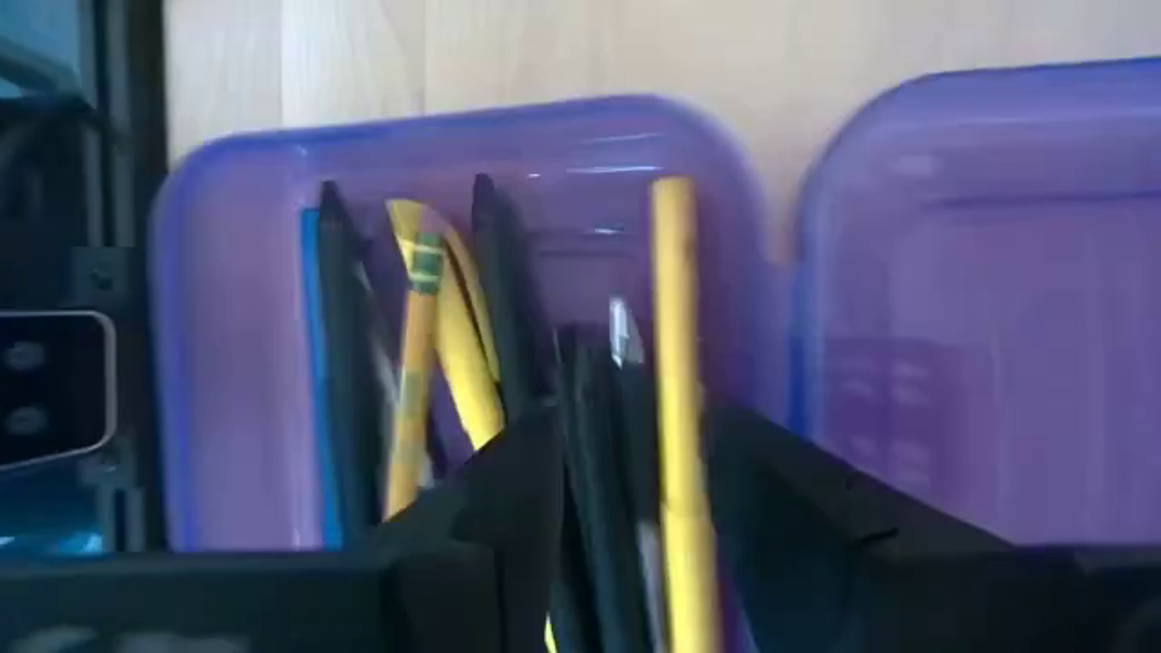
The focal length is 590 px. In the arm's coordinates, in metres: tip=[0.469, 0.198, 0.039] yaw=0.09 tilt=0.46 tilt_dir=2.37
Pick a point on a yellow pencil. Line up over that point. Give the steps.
Yellow pencil: pixel (675, 363)
Spot straight below the gripper: (658, 407)
Offset right in the image ≈ 0.003 m
Offset up in the image ≈ 0.010 m
Image right, in the arm's axes = (cos(yaw), sin(yaw)) = (cos(0.09), sin(0.09)) = (0.996, 0.090)
Image up, in the arm's axes = (-sin(yaw), cos(yaw)) = (-0.090, 0.996)
Move = offset right · image right + offset up · image up = 0.003 · (0.996, 0.090) + 0.010 · (-0.090, 0.996) = (0.002, 0.010) m
Target = tip + move = (0.469, 0.198) + (0.002, 0.010) = (0.471, 0.208) m
Length of the move = √(0.002² + 0.010²) = 0.010 m
Already lined up (within 0.02 m)? 0.010 < 0.02, so yes
